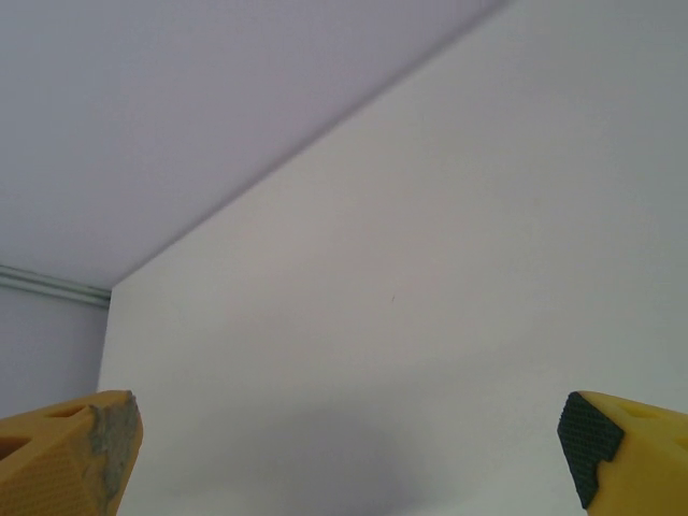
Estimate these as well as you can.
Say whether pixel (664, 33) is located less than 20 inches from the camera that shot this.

yes

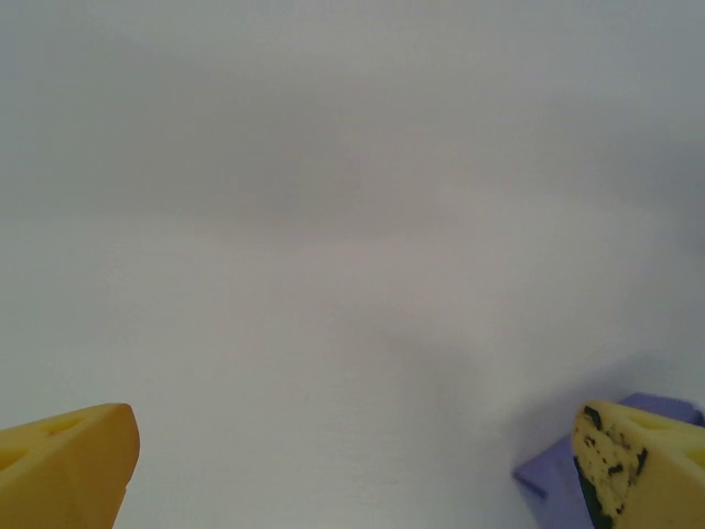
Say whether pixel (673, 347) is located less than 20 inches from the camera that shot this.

yes

